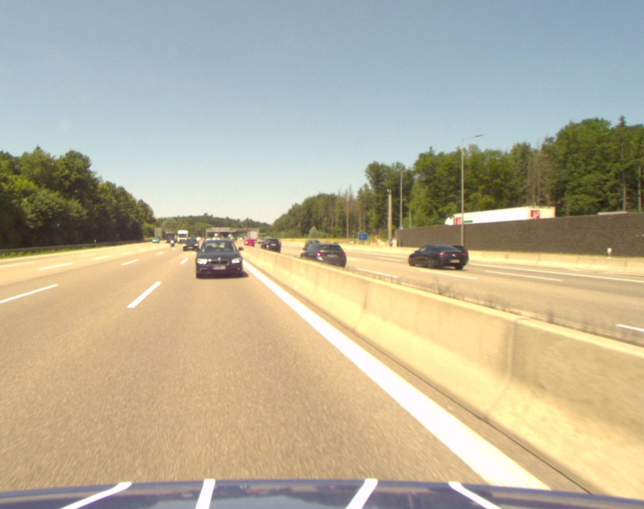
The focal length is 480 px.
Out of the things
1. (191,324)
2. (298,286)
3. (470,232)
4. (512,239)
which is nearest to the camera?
(191,324)

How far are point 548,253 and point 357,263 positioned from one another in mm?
25015

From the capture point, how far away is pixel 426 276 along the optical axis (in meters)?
24.9

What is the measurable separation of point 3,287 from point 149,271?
7.51 m

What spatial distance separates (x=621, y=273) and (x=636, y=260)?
3.15 feet

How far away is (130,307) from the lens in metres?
10.7

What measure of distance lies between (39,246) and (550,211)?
189 ft

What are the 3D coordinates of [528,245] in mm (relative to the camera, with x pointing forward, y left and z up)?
(46161, -16448, 907)

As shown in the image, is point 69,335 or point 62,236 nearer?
point 69,335

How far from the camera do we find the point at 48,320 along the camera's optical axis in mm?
8907

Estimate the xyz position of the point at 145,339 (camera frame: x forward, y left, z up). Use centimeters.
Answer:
(738, 292, -140)

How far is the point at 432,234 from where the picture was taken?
63628mm

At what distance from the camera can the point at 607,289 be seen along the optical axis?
2111cm

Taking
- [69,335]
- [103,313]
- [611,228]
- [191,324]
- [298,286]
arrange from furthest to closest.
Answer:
1. [611,228]
2. [298,286]
3. [103,313]
4. [191,324]
5. [69,335]

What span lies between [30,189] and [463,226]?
53957 millimetres

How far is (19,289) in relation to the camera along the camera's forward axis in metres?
14.1

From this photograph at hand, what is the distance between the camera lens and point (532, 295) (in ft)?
57.7

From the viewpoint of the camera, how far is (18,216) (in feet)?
168

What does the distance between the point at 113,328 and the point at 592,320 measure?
424 inches

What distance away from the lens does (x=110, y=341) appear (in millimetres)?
7220

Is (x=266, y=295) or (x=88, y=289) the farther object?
(x=88, y=289)

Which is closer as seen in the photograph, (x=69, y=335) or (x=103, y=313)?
(x=69, y=335)

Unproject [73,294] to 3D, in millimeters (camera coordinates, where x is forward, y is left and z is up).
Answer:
(12865, 7398, -1224)
